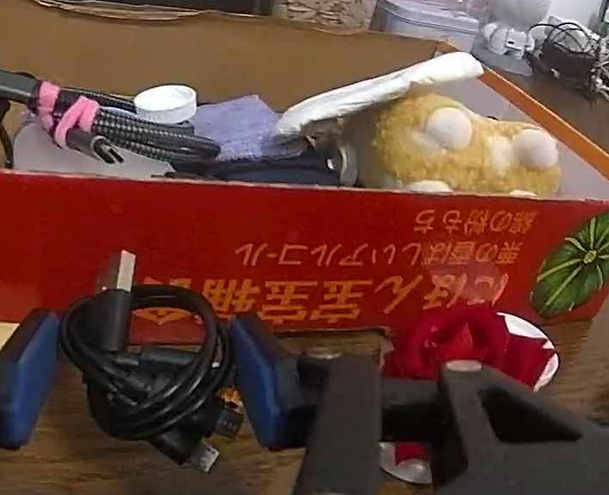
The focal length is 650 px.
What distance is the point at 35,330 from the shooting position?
0.123 m

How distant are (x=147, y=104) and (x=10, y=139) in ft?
0.243

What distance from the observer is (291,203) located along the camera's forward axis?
203mm

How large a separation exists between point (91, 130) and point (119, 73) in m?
0.165

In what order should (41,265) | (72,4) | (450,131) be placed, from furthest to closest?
(72,4) → (450,131) → (41,265)

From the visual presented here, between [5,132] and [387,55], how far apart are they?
0.939 feet

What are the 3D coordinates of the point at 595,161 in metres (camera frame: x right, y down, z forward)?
(0.156, -0.039, 0.314)

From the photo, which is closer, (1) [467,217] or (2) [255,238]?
(2) [255,238]

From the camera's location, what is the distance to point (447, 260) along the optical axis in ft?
0.801

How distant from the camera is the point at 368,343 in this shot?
0.845 feet

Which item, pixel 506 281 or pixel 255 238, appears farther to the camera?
pixel 506 281

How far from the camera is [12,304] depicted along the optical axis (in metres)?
0.195

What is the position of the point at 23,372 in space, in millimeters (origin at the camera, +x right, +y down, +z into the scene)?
(-50, 24, 108)

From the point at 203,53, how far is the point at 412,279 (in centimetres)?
22.8

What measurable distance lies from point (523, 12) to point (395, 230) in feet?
2.031

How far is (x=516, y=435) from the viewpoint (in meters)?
0.094

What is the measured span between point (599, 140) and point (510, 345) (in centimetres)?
48.5

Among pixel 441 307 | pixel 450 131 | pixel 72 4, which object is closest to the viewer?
pixel 441 307

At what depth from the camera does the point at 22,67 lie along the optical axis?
14.14 inches

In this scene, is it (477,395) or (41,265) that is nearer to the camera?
(477,395)

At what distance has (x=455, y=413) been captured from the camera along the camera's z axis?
92mm

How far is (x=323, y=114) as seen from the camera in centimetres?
28.2

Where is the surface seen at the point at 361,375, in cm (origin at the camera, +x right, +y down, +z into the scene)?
(1.0, 2.1, 10.3)
